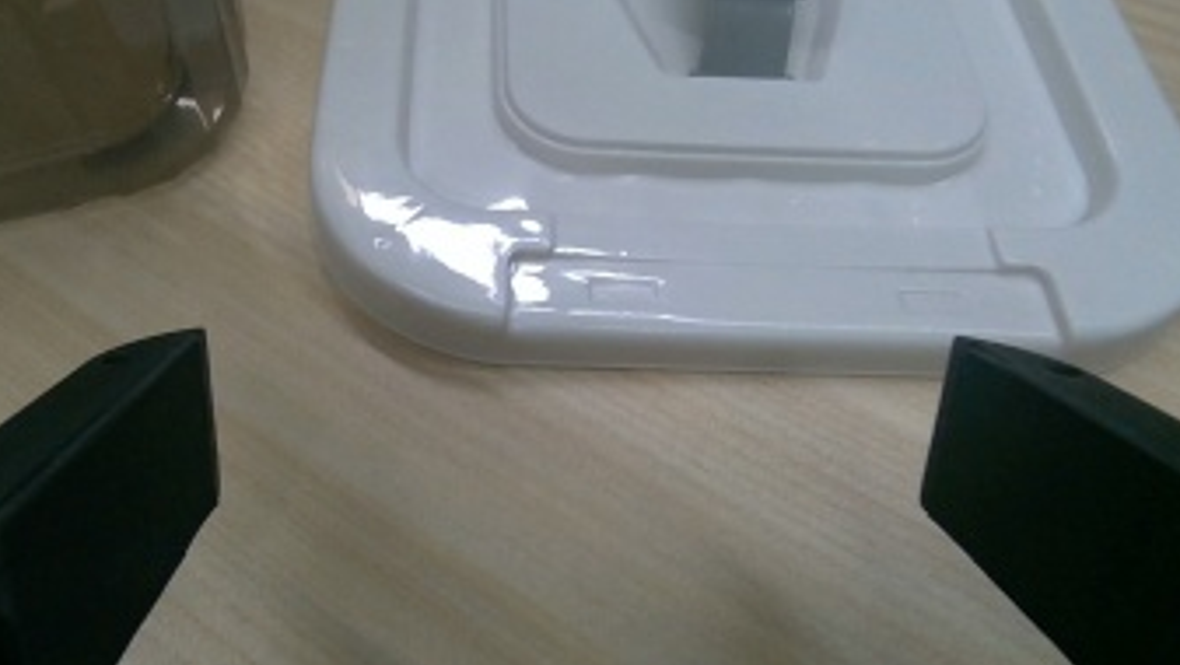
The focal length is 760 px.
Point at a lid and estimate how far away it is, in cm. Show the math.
Pixel: (772, 145)
Edges: (316, 127), (1178, 127)
Span in the image = 1178 − 316 = 862 px
True span ≈ 16.7 cm
Distance = focal length × true span / span in the image = 760 × 16.7 / 862 = 14.7 cm
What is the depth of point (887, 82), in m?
0.153
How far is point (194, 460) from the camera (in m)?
0.081
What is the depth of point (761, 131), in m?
0.146
